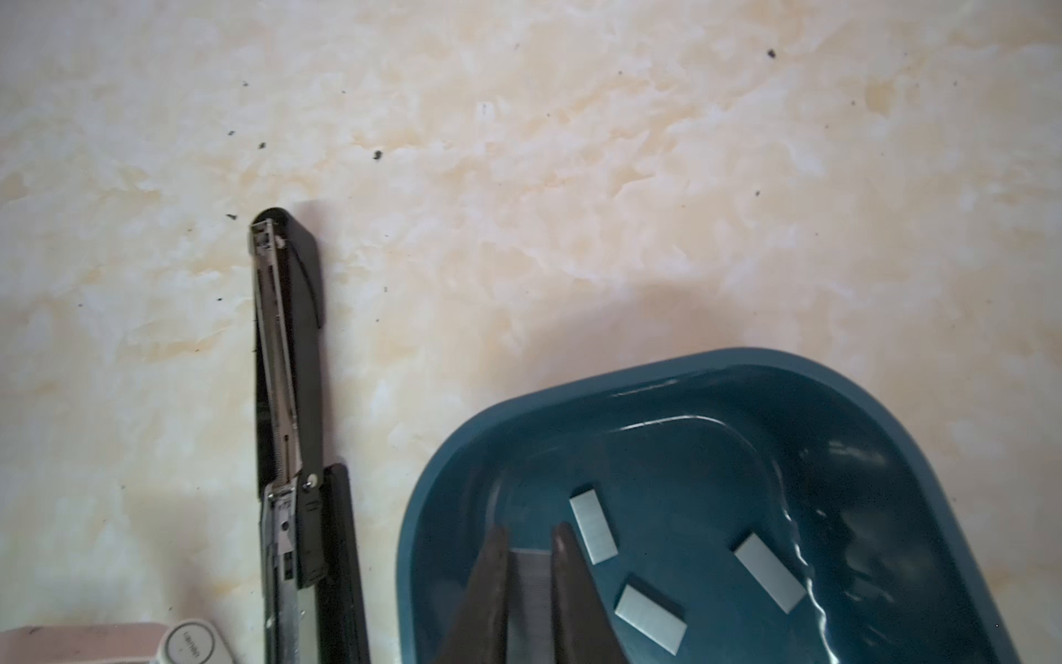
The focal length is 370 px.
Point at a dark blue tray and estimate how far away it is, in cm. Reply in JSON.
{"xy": [720, 446], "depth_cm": 17.0}
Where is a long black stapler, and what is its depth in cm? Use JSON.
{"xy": [311, 579], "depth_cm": 16.6}
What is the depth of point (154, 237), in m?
0.254
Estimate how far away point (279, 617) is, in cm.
16.3
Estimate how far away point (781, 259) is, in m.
0.190
